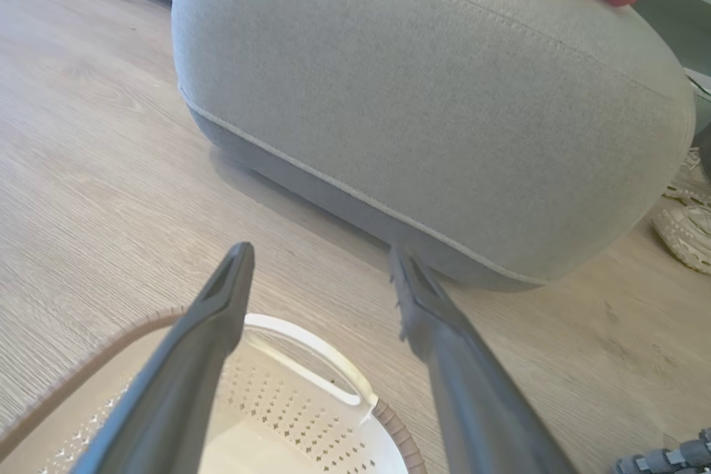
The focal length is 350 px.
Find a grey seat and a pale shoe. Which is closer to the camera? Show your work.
Grey seat: at (432, 108), depth ≈ 33.8 cm
Pale shoe: at (707, 234), depth ≈ 71.0 cm
Compare the depths: 33.8 < 71.0
Closer: grey seat
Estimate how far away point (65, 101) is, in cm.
59.8
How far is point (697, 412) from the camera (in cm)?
48.0
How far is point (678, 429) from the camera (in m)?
0.45
